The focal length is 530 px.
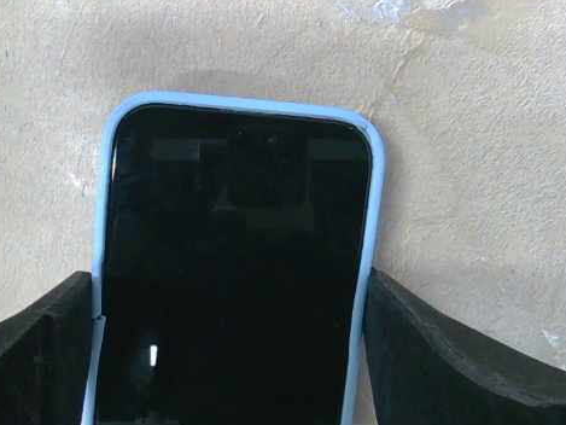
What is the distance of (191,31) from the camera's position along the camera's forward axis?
15.7cm

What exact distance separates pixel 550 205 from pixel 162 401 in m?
0.120

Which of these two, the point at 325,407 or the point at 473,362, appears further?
the point at 325,407

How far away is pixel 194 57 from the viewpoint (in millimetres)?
157

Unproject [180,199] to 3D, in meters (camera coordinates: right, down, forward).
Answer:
(-0.027, -0.003, 0.137)

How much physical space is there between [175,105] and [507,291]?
10.5cm

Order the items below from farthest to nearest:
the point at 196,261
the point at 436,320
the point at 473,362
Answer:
the point at 196,261 → the point at 436,320 → the point at 473,362

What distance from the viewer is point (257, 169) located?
0.454ft

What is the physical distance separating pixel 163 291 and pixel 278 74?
7.1 centimetres

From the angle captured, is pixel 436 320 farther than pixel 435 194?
No

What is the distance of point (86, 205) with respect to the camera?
0.162 metres

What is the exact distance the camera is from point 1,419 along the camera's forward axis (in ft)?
0.258

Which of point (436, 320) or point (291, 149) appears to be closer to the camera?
point (436, 320)

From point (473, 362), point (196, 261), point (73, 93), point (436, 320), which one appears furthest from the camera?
point (73, 93)

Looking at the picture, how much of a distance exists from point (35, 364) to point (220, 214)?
0.200 ft

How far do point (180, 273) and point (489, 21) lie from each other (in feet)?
0.357

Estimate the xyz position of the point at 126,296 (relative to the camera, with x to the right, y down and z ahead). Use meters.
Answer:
(-0.042, 0.023, 0.137)

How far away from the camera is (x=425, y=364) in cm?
9.8

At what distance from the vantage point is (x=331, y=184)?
0.460 ft

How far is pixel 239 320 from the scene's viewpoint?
14.0cm

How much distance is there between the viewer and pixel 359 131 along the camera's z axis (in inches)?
5.51

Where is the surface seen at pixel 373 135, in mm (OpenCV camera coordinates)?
(23, -20, 141)

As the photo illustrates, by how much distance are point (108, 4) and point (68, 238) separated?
0.074 meters
